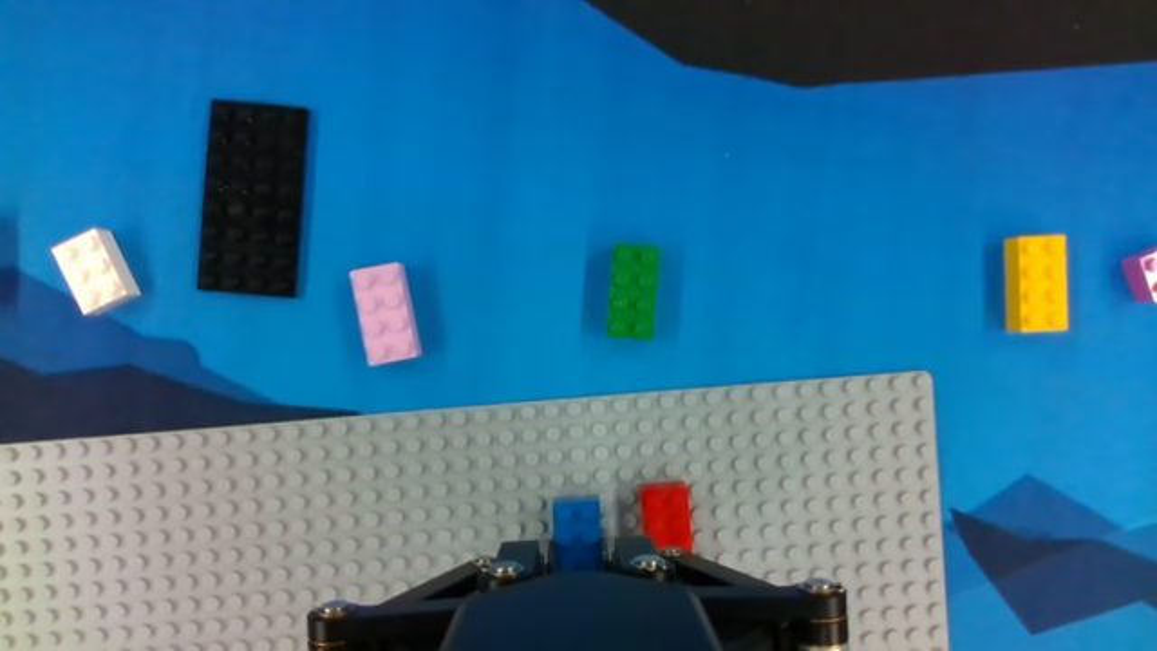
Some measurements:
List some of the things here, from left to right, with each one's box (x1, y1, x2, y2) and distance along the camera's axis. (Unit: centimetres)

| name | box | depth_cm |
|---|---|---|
| gray lego baseplate | [0, 373, 947, 651] | 27.7 |
| white toy brick | [52, 228, 141, 316] | 26.6 |
| pink toy brick | [351, 262, 421, 365] | 26.9 |
| green toy brick | [607, 244, 660, 340] | 27.2 |
| red toy brick | [640, 481, 694, 553] | 27.1 |
| yellow toy brick | [1005, 235, 1068, 333] | 27.4 |

